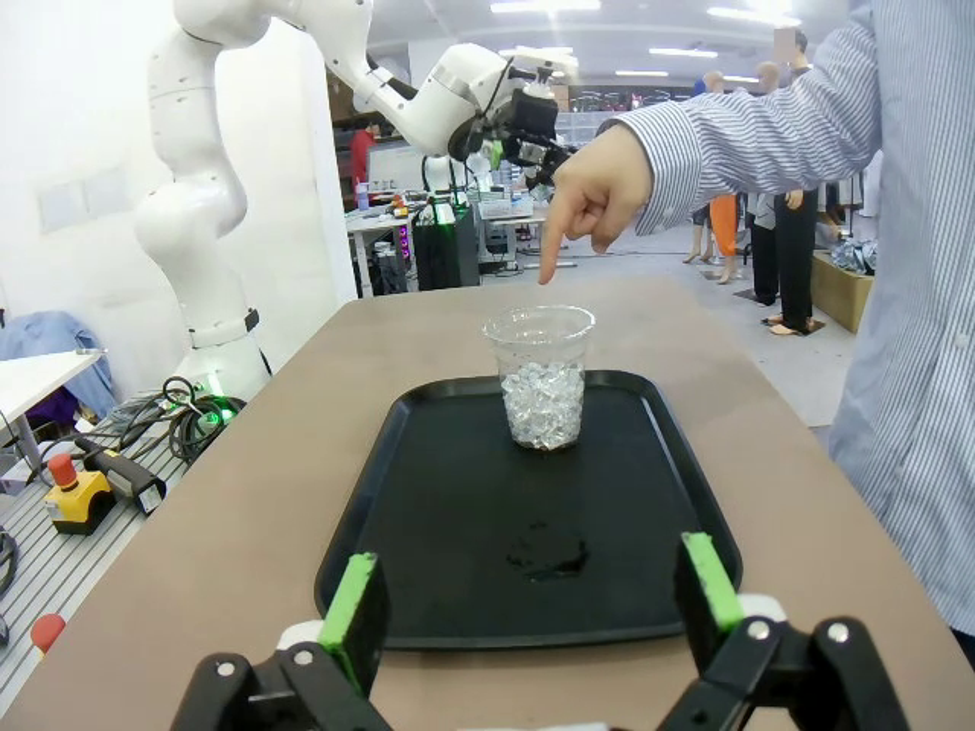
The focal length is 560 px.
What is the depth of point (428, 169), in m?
3.384
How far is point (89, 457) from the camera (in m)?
0.695
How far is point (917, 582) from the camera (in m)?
0.241
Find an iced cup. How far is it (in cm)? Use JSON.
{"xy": [537, 364], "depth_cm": 40.6}
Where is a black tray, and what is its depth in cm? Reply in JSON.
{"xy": [509, 547], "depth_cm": 34.5}
